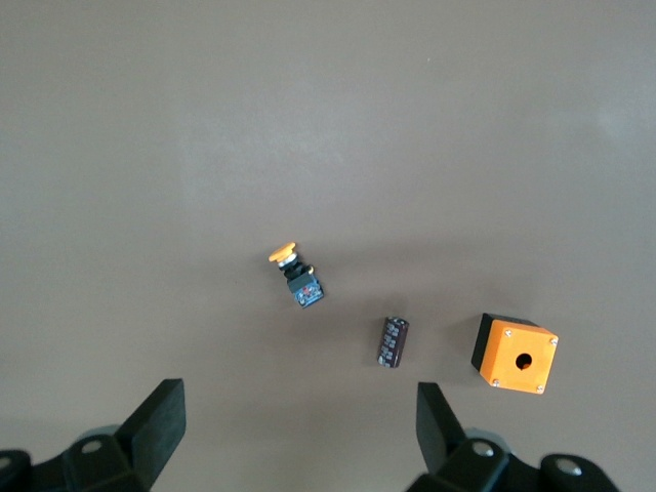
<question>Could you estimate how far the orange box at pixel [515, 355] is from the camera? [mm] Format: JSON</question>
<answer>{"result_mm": 487}</answer>
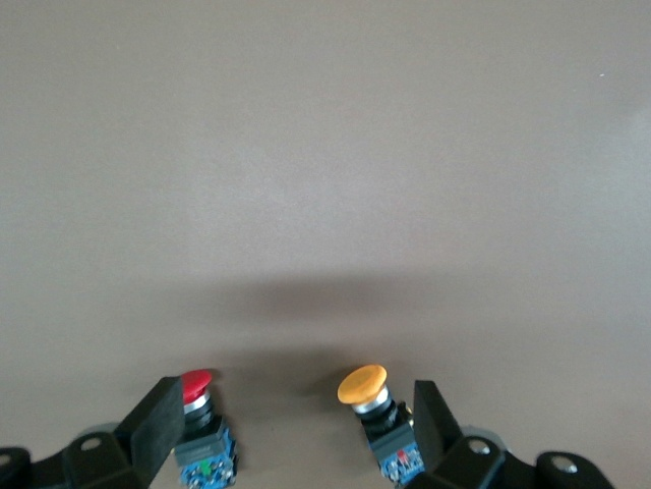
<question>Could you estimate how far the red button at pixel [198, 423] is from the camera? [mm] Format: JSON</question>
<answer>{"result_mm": 266}</answer>
